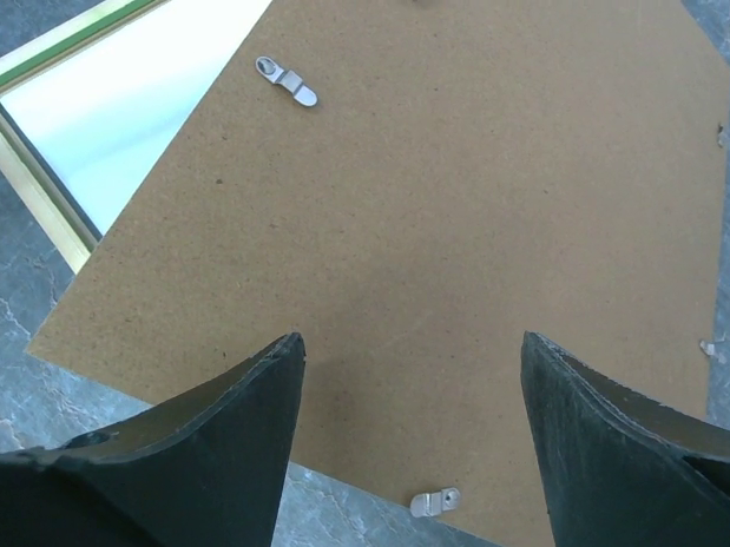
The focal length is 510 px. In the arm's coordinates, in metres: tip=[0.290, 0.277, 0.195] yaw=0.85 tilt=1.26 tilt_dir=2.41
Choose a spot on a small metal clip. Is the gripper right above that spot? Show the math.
Small metal clip: pixel (280, 76)
Where the gripper would land: (408, 368)
Offset right in the picture ≈ -0.046 m
Offset up in the picture ≈ 0.094 m
Picture right, in the arm's axes = (cos(yaw), sin(yaw)) = (cos(0.85), sin(0.85)) = (0.660, 0.751)
Picture up, in the arm's axes = (-sin(yaw), cos(yaw)) = (-0.751, 0.660)
Move = offset right * picture right + offset up * picture up = -0.046 * (0.660, 0.751) + 0.094 * (-0.751, 0.660) = (-0.101, 0.027) m
New position = tip + move = (0.290, 0.277) + (-0.101, 0.027) = (0.189, 0.304) m
Distance to move = sqrt((-0.101)^2 + 0.027^2) = 0.105 m
Lined up (within 0.02 m)? 0.105 >= 0.02, so no
